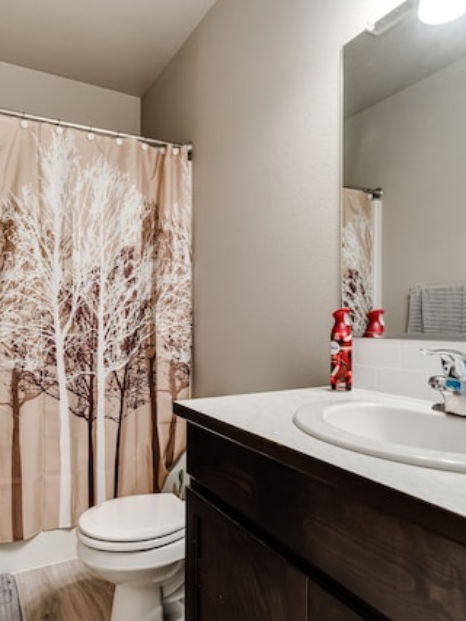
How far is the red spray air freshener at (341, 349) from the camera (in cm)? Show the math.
Edge pixels: (342, 307), (342, 390)
Physical size: about 23.2 cm
Apparent size = 390 - 307 = 83 px
Focal length: about 430 px
Distance = focal length * physical size / apparent size = 430 * 23.2 / 83 = 120.2 cm
